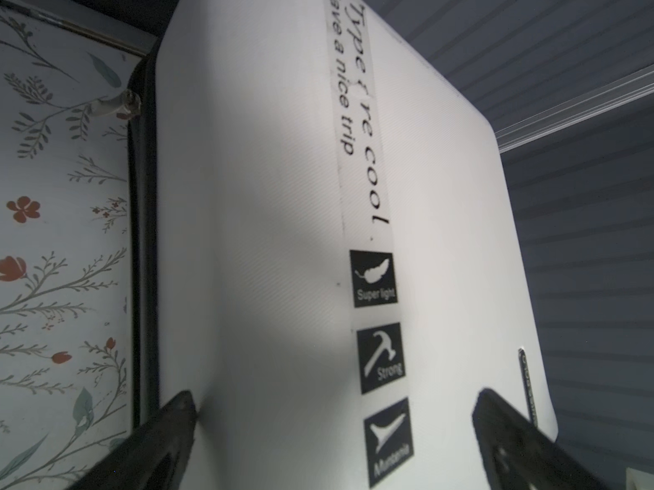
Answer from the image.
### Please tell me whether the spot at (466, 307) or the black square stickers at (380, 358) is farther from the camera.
the spot at (466, 307)

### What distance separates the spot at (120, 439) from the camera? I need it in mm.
217 mm

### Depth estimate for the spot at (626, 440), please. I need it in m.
0.510 m

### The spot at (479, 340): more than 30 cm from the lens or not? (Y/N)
N

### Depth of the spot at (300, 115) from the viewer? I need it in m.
0.106 m

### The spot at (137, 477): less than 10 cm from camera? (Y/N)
Y

